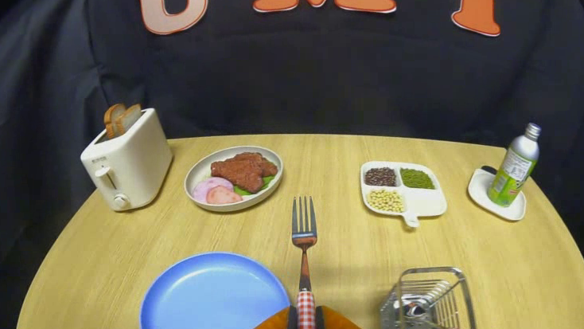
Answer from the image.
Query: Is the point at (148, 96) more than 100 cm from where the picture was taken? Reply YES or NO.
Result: NO
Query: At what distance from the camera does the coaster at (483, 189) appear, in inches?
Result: 16.1 in.
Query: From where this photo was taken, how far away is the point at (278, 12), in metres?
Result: 0.539 m from the camera.
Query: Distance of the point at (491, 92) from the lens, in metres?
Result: 0.539 m or so.
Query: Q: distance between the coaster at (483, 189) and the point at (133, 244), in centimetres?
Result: approx 67.0 cm
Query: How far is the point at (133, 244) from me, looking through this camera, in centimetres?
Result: Maybe 38.2 cm.
